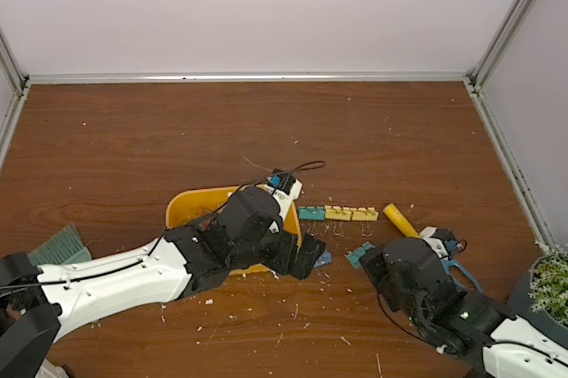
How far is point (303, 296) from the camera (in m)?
0.879
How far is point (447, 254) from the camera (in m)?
0.759
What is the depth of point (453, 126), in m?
1.163
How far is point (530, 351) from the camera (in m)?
0.532
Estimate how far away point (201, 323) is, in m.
0.852
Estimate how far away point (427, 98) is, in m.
1.215
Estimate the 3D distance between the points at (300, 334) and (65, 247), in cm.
46.6
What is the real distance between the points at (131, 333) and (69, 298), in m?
0.425
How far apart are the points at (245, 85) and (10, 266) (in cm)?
84.9
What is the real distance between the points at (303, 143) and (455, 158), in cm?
33.7
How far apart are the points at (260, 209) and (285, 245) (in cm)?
11.7
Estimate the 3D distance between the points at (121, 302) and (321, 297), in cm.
47.6
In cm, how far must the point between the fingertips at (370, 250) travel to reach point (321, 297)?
12.4
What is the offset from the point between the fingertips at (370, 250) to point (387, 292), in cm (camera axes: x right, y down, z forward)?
-1.2, 3.0, -12.3
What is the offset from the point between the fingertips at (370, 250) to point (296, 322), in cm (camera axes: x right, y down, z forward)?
-12.9, 12.6, 0.1
